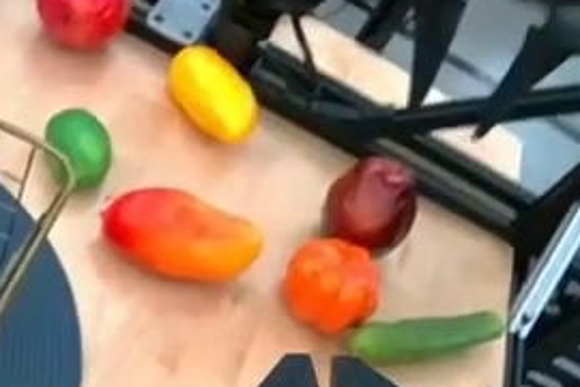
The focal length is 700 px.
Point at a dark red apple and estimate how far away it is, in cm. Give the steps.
Location: (372, 194)
Edges: (355, 244), (388, 160)
Size in the image = √((388 - 355)² + (244 - 160)²) = 90 px
True size ≈ 7.5 cm
Depth = focal length × true size / size in the image = 700 × 7.5 / 90 = 58.3 cm
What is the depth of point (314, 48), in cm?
76.6
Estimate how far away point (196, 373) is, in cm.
51.6
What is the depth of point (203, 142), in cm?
63.7
